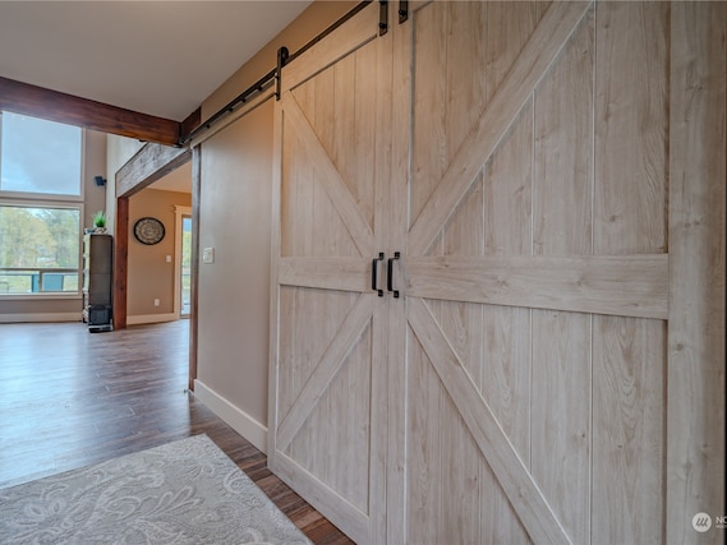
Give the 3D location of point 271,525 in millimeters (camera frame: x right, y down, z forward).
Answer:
(-402, 1113, 1634)

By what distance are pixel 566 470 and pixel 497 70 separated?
116 centimetres

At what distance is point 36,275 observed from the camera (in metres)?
7.42

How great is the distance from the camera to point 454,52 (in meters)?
1.23

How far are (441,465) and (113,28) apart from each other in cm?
287

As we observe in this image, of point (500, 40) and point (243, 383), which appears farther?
point (243, 383)

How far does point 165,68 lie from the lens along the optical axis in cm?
263

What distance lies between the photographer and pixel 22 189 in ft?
23.8

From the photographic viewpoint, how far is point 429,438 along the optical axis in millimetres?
1292

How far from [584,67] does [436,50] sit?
1.77 ft

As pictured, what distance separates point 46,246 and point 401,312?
8847mm

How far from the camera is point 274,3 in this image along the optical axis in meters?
1.96

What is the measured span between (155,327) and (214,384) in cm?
464

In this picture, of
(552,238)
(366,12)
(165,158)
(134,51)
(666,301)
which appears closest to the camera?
(666,301)

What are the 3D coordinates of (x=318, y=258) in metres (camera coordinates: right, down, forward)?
(-0.21, -0.07, 1.77)

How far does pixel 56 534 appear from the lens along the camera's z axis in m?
1.57

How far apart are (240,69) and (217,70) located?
0.58 ft

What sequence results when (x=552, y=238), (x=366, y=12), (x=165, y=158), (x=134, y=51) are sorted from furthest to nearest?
(x=165, y=158), (x=134, y=51), (x=366, y=12), (x=552, y=238)

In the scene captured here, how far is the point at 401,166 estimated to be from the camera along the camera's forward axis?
1383 millimetres

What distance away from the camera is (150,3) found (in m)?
1.97

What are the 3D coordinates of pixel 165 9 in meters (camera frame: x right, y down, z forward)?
(-1.06, -1.41, 2.02)

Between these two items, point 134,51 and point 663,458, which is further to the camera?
point 134,51
